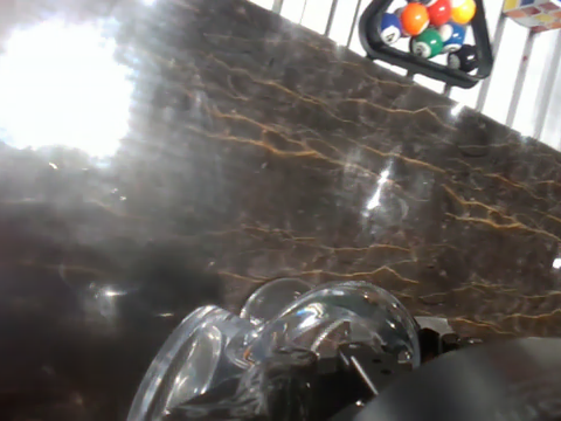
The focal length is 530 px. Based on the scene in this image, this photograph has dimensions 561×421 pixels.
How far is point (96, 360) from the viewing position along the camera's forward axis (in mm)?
360

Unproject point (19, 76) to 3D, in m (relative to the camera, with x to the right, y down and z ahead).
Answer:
(-0.155, -0.079, 0.323)

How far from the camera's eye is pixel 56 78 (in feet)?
1.09

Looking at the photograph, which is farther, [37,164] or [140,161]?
[140,161]

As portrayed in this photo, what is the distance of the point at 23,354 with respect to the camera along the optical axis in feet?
1.11

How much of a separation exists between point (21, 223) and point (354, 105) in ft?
0.85

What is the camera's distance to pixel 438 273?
0.49m

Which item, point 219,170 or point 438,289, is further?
point 438,289

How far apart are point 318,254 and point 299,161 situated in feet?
0.26

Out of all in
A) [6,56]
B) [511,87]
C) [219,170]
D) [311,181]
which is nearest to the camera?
[6,56]

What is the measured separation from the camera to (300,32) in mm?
405

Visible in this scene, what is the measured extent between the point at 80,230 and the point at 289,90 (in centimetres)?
18.1

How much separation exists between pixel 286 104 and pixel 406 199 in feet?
0.47

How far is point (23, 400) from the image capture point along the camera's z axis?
1.123ft

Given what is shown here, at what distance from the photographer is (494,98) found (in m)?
0.51

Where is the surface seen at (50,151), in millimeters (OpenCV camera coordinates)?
(-141, -36, 335)

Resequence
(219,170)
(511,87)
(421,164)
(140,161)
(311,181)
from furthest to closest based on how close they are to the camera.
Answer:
(511,87) → (421,164) → (311,181) → (219,170) → (140,161)

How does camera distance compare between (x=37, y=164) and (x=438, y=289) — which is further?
(x=438, y=289)

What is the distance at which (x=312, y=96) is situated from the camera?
41.5 centimetres

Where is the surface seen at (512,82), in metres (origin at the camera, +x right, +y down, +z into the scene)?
(0.231, -0.128, 0.520)

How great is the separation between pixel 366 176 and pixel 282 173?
0.08m

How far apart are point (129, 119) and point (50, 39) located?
64mm

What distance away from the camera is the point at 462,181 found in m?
0.50
